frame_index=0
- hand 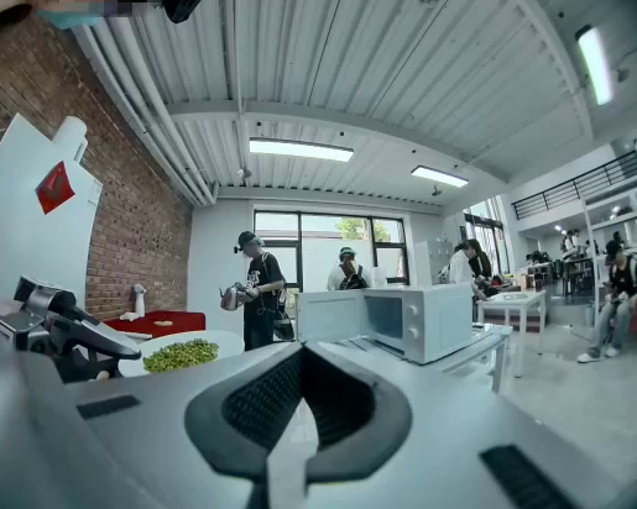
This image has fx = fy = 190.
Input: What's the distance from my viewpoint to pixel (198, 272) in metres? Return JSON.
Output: {"value_m": 2.46}
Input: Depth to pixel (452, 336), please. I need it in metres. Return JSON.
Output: {"value_m": 0.49}
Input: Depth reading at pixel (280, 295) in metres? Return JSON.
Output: {"value_m": 1.47}
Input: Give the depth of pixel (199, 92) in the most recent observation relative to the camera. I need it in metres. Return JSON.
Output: {"value_m": 1.05}
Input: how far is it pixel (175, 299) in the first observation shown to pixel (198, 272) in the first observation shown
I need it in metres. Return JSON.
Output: {"value_m": 0.59}
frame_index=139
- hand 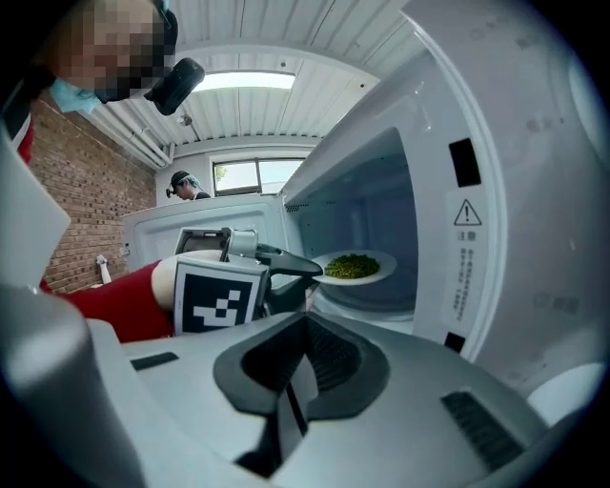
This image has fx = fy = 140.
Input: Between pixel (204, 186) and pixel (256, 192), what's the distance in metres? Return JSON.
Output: {"value_m": 0.89}
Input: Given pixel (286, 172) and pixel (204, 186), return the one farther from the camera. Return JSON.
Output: {"value": "pixel (286, 172)"}
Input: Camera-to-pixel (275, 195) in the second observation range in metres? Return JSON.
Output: {"value_m": 0.27}
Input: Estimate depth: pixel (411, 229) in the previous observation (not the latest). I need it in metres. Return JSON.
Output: {"value_m": 3.44}
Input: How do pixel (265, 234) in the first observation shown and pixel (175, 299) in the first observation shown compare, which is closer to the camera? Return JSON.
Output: {"value": "pixel (175, 299) in the first observation shown"}
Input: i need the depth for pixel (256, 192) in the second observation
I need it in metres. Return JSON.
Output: {"value_m": 2.41}
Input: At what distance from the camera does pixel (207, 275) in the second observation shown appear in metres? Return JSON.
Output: {"value_m": 0.08}
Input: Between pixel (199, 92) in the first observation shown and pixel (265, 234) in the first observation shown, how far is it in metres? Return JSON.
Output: {"value_m": 2.23}
